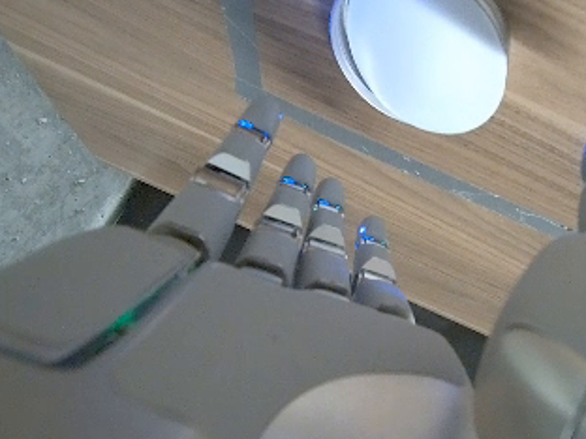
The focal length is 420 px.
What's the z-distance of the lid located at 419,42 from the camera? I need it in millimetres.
Approximately 170 mm

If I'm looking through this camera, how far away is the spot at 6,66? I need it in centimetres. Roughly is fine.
Approximately 43 cm

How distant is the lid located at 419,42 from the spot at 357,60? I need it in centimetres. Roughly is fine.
Approximately 3 cm

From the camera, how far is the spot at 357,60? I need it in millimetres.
Approximately 196 mm

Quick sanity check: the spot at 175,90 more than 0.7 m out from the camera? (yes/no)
No

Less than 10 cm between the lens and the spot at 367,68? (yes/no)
No

